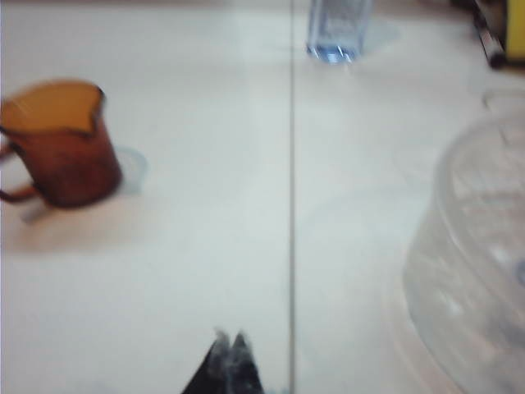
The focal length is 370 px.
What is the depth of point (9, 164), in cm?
26.4
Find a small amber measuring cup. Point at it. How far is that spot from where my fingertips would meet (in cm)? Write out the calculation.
Where the fingertips would meet: pixel (232, 341), depth: about 9.6 cm
Small amber measuring cup: pixel (57, 144), depth: about 19.9 cm
Forward = object depth - fingertip depth = 19.9 - 9.6 = 10.3 cm
Right of the fingertips: about -10.2 cm
Down from the fingertips: about -6.5 cm
Straight-line distance = sqrt(forward^2 + right^2 + down^2) = sqrt(10.3^2 + (-10.2)^2 + (-6.5)^2) = 15.9 cm
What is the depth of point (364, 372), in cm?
16.8
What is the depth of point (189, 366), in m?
0.168
